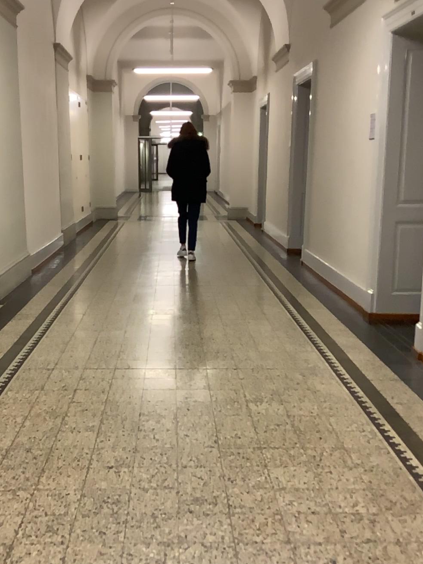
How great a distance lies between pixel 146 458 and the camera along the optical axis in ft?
10.2

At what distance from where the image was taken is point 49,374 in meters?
4.22

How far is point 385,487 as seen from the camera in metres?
2.90

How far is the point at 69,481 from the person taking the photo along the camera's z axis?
9.49 feet

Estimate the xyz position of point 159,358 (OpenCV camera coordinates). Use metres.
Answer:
(-0.35, 0.51, 4.59)

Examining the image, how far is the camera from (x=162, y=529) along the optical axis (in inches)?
100

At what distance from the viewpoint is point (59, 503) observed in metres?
2.71

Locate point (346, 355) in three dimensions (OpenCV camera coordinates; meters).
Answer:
(0.93, 0.50, 4.75)

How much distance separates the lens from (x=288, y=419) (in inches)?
142

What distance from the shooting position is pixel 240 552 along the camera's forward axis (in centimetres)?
241

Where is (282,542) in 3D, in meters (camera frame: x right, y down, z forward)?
(0.25, 0.94, 2.47)

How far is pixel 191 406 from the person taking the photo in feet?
12.3

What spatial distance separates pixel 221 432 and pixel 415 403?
1177mm
